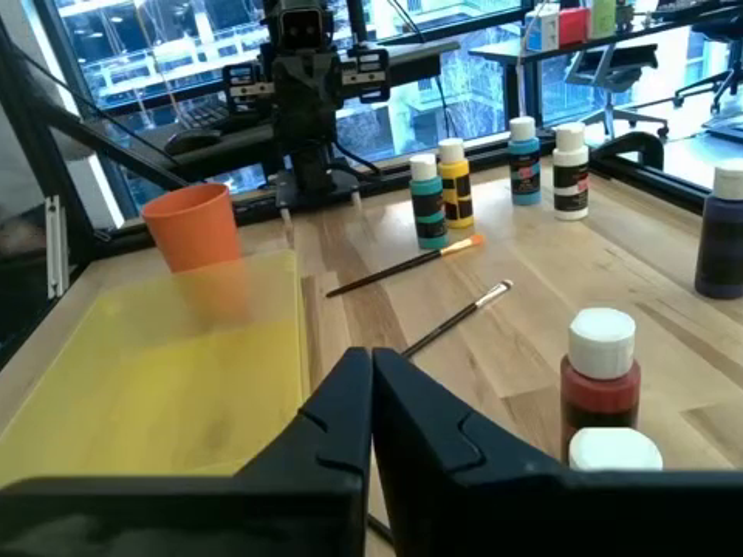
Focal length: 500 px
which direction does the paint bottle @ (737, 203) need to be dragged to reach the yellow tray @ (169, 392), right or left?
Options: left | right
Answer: left
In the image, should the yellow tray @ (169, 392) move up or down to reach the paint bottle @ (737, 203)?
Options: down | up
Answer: up
